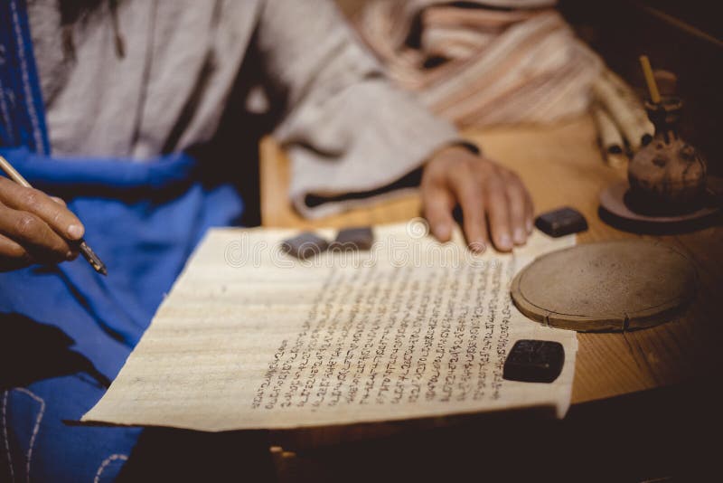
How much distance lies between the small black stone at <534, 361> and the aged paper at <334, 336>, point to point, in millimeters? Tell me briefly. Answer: Just about 201 millimetres.
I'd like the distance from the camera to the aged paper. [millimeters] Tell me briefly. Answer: 760 millimetres, roughly.
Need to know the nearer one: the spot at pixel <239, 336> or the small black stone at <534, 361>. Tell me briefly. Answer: The small black stone at <534, 361>.
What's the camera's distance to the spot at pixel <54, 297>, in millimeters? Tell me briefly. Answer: Somewhere near 908 millimetres.
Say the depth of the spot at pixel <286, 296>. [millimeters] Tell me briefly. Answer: 847 millimetres from the camera.
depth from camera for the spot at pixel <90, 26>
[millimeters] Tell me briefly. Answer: About 1053 millimetres.
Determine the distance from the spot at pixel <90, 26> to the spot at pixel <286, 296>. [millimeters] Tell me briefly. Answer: Somewhere around 496 millimetres.
